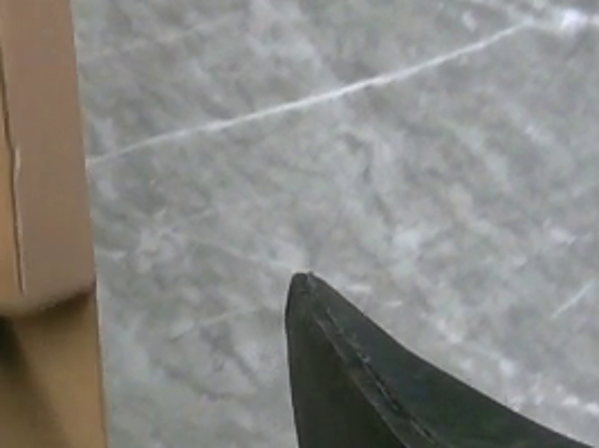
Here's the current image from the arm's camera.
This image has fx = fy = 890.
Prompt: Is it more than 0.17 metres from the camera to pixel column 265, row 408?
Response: yes

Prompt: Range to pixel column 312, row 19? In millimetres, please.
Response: 382 millimetres

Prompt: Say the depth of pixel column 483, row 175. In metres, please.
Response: 0.408 metres

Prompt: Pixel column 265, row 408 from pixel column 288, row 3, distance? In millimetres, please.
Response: 170 millimetres

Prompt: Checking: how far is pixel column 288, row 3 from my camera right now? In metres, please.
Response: 0.379 metres

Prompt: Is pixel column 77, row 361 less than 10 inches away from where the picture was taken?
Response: yes

